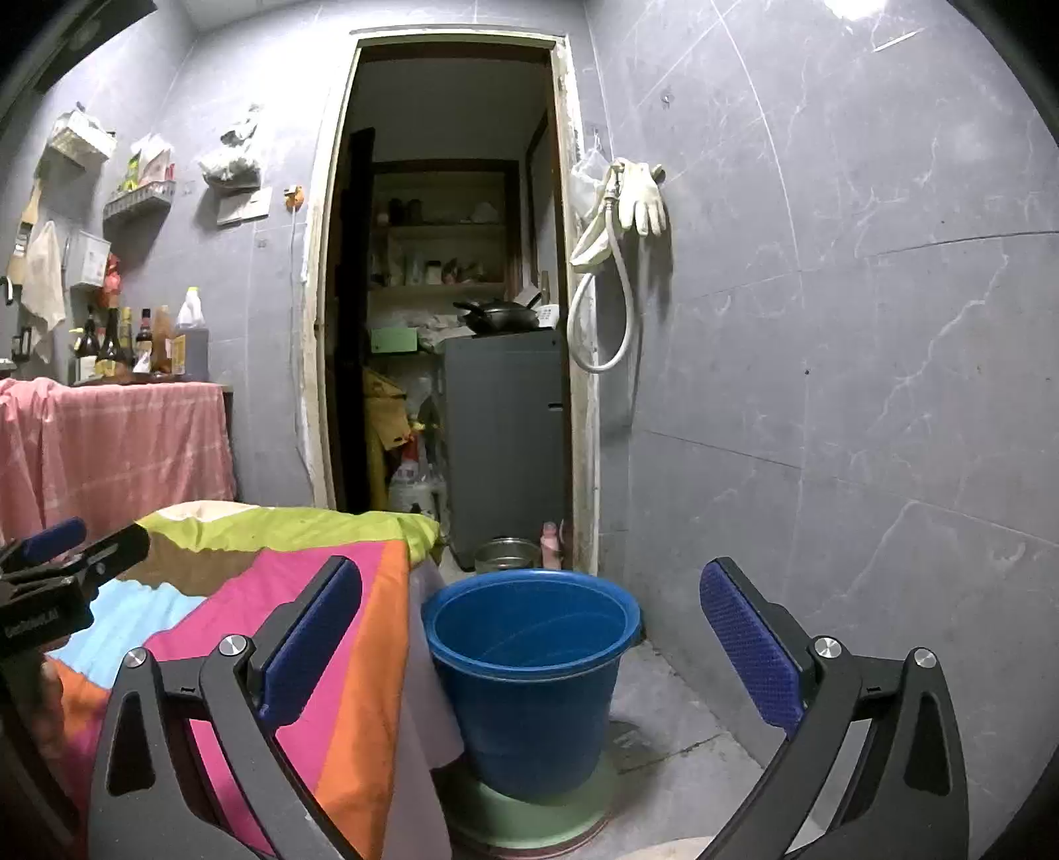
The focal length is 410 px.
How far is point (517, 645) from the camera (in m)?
0.589
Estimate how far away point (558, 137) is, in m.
0.987
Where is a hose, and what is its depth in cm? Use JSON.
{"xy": [618, 256], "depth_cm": 87.2}
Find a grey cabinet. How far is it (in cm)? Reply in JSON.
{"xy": [507, 444], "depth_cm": 141.5}
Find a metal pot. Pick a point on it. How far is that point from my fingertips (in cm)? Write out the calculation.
Where the fingertips would meet: at (528, 553), depth ≈ 12.9 cm
Metal pot: at (507, 554), depth ≈ 136.6 cm
Forward = object depth − fingertip depth = 136.6 − 12.9 = 123.7 cm
Right of the fingertips ≈ -6.3 cm
Down from the fingertips ≈ 35.5 cm
Distance = √(forward² + right² + down²) = √(123.7² + (-6.3)² + 35.5²) = 128.8 cm
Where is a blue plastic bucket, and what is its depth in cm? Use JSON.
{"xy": [530, 669], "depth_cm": 34.6}
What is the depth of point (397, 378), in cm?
206.8
